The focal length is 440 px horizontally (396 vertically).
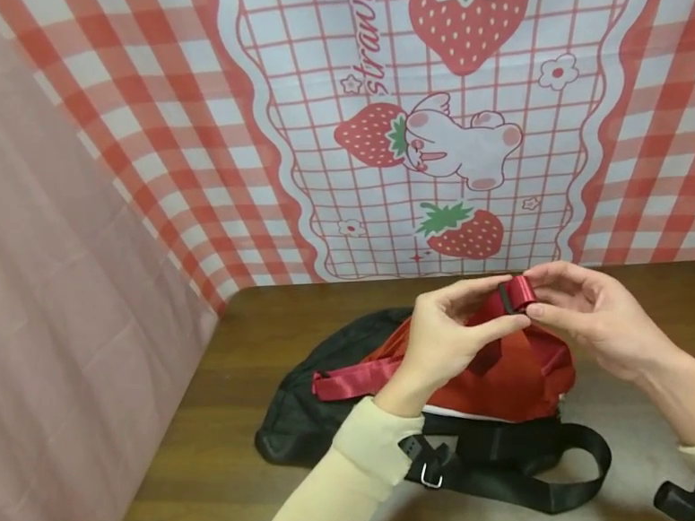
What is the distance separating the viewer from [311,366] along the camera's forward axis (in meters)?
0.694

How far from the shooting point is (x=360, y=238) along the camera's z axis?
75.6 centimetres

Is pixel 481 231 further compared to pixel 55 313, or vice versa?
pixel 481 231

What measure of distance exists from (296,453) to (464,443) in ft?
0.744

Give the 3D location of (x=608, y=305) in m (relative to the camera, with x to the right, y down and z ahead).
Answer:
(0.231, 0.044, 0.367)

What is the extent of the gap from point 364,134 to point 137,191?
1.120 feet

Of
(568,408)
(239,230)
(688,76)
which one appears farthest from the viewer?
(239,230)

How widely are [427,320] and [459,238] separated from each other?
1.148 ft

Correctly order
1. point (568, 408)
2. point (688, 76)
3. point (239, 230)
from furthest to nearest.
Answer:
point (239, 230)
point (568, 408)
point (688, 76)

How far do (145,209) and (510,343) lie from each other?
574mm

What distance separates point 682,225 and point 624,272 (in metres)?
0.122

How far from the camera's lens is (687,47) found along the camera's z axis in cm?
46.6

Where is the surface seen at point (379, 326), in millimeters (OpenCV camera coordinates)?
(57, 128, 762)

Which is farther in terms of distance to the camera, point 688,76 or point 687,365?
point 688,76

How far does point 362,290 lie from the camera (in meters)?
0.864

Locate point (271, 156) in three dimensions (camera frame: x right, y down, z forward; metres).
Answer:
(-0.109, -0.168, 0.644)

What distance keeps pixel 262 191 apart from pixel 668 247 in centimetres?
68.4

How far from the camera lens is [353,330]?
0.734 metres

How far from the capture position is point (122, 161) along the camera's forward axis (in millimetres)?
630

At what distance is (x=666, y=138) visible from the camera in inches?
21.77

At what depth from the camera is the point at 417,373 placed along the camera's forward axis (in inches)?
15.79

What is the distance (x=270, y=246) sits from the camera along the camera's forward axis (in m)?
0.806

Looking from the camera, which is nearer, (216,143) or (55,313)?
(55,313)
